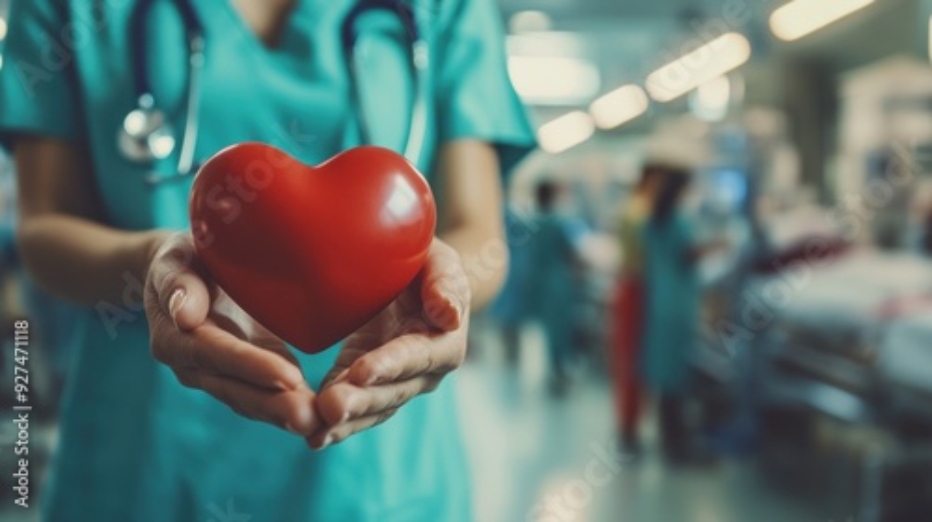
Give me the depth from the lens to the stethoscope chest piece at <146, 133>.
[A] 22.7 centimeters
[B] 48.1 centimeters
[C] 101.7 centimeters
C
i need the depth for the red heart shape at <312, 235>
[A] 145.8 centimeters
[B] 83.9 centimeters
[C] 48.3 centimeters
B
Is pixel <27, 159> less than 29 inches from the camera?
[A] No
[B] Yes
A
